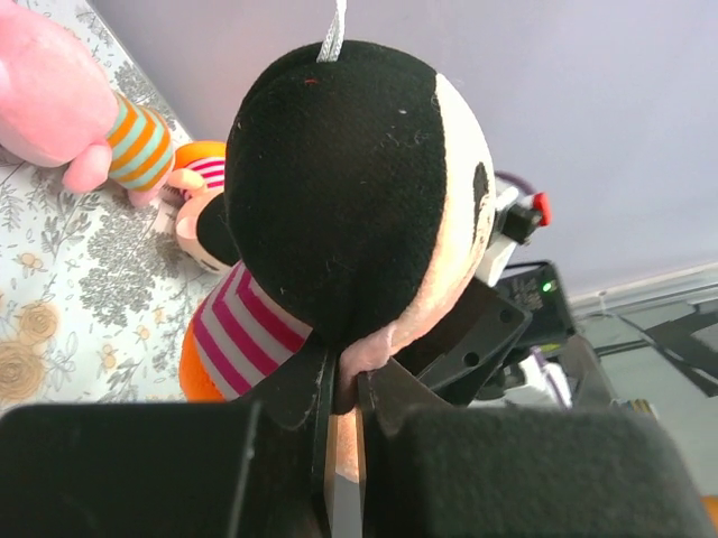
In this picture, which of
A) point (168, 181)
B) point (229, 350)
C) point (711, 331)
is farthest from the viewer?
point (711, 331)

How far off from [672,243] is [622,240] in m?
0.080

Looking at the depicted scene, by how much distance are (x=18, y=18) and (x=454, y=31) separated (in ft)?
1.403

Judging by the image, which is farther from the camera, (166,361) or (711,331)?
(711,331)

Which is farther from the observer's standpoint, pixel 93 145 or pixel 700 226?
pixel 700 226

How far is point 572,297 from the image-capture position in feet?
2.573

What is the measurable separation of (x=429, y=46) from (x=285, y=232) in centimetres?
50.8

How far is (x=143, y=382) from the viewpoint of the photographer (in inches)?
16.10

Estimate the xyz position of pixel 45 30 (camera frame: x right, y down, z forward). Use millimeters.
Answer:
(-224, -178, 319)

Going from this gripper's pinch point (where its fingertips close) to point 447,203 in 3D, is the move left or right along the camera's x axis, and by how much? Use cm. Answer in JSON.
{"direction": "right", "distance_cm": 2.4}

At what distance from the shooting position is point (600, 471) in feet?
0.101

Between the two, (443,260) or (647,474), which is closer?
(647,474)

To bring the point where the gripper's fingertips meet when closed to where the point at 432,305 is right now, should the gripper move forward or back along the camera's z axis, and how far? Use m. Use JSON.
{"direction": "back", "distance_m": 0.041}

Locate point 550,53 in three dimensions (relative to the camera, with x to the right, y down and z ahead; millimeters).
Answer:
(240, -264, 522)

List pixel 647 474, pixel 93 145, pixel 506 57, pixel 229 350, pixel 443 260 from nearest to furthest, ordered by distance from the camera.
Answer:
pixel 647 474 < pixel 443 260 < pixel 229 350 < pixel 93 145 < pixel 506 57

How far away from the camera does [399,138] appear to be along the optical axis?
0.105 meters

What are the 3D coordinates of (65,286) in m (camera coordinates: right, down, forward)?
(-0.240, 0.011, 0.368)

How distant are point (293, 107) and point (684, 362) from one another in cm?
80.8

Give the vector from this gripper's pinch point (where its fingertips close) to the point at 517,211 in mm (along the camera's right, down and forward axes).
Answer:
(102, -55, 114)

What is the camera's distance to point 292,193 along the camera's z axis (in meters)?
0.110

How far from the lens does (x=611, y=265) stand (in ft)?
2.435

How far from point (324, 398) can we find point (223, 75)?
1.904 feet

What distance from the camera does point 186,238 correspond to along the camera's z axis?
45.6 centimetres

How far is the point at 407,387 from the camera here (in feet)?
0.279

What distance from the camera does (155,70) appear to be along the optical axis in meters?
0.571

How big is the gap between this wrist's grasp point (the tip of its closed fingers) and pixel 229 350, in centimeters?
4.1
